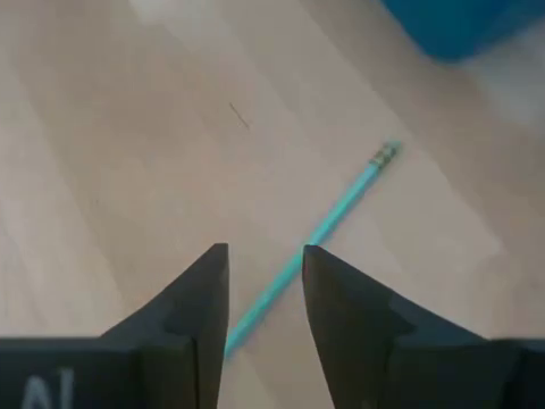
Straight-line distance, gripper fingertips to the long light-blue pencil (millimeters)?
Answer:
95
